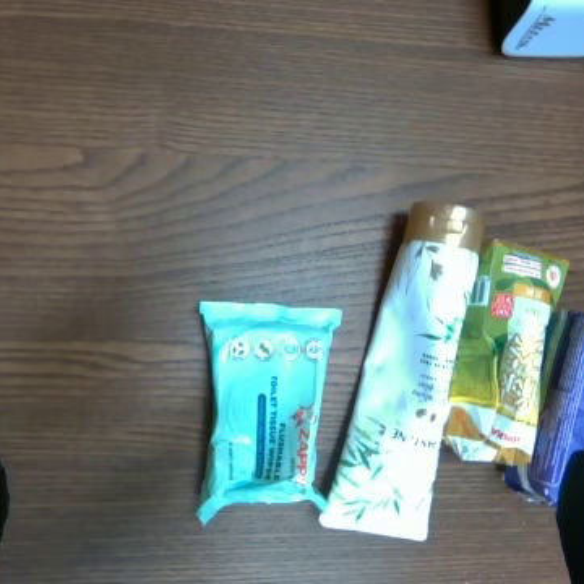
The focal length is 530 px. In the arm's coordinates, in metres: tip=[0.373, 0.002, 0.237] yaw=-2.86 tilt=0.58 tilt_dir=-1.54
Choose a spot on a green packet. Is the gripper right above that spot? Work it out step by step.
Green packet: at (268, 339)
Where the gripper would land: (212, 387)
Error right in the image: about 0.033 m
Error up in the image: about 0.029 m
Image right, in the arm's axes = (cos(yaw), sin(yaw)) = (cos(-2.86), sin(-2.86)) = (-0.961, -0.278)
Image up, in the arm's axes = (-sin(yaw), cos(yaw)) = (0.278, -0.961)
Move = error right * image right + error up * image up = 0.033 * (-0.961, -0.278) + 0.029 * (0.278, -0.961) = (-0.024, -0.037) m
New position = tip + move = (0.373, 0.002) + (-0.024, -0.037) = (0.349, -0.035) m
Length of the move = sqrt((-0.024)^2 + (-0.037)^2) = 0.044 m
Lined up (within 0.02 m)? 0.044 >= 0.02, so no
